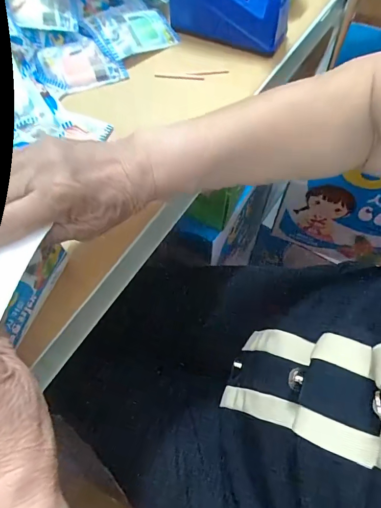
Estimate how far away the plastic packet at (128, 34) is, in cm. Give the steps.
Endpoints: (106, 44), (163, 16)
True span: about 8.3 cm
Span in the image = sqrt((163 - 106)^2 + (44 - 16)^2) = 64 px
Focal length: about 350 px
Depth = focal length * true span / span in the image = 350 * 8.3 / 64 = 45.4 cm
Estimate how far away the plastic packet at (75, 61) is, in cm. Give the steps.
Endpoints: (41, 83), (119, 63)
True span: about 9.9 cm
Span in the image = sqrt((119 - 41)^2 + (83 - 63)^2) = 81 px
Depth = focal length * true span / span in the image = 350 * 9.9 / 81 = 42.8 cm
